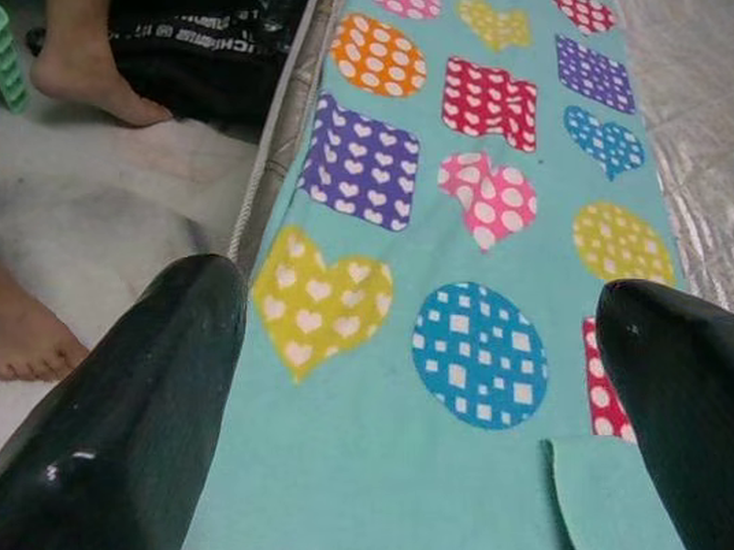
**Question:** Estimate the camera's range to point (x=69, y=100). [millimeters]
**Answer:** 877mm

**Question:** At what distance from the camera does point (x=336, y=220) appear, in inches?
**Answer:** 19.3in

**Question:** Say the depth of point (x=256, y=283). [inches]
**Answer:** 16.8in

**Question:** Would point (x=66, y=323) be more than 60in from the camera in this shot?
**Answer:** no

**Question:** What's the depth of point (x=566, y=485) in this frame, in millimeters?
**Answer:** 420mm

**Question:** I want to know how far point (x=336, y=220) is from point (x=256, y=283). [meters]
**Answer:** 0.101m

